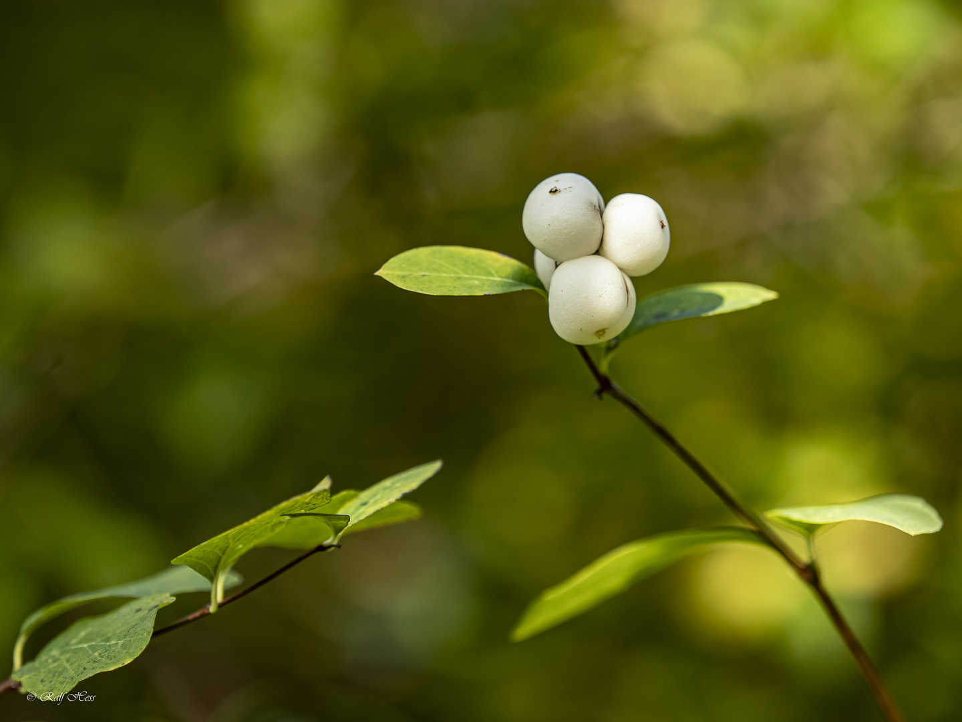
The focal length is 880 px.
1. How far is the white berry cluster at x=590, y=254 from me, looking through this camera (mm)? Answer in a sentence.
Seen from the camera, the white berry cluster at x=590, y=254 lies at a depth of 116mm.
2. How far apart, point to point, are the thin woody twig at x=242, y=592 and the white berry cluster at x=590, y=254 (mm)? Answer in a sentence.
The distance of the thin woody twig at x=242, y=592 from the white berry cluster at x=590, y=254 is about 64mm.
3. Please report the distance between the lens and the thin woody twig at x=242, y=592. Give it in mm. Answer in a sentence.
In this image, the depth of the thin woody twig at x=242, y=592 is roughly 118mm.
4. Please tell me the depth of the white berry at x=564, y=216 as seen from the camera. Give it in mm. Answer in a sentence.
The z-distance from the camera to the white berry at x=564, y=216 is 110mm.
5. How much distance separates the camera from the spot at pixel x=571, y=300 (mm)? Answer in a sentence.
In camera coordinates, the spot at pixel x=571, y=300 has a depth of 109mm.
6. What's the range from the camera to the spot at pixel x=628, y=257 (mm)? Answer in a sentence.
In this image, the depth of the spot at pixel x=628, y=257 is roughly 113mm.
7. Find out if the spot at pixel x=605, y=250 is farther than 86mm from the camera
True or false?
true
8. depth from camera for the spot at pixel x=568, y=239
Give it in mm. Answer in a sentence.
The spot at pixel x=568, y=239 appears at a camera distance of 111mm.
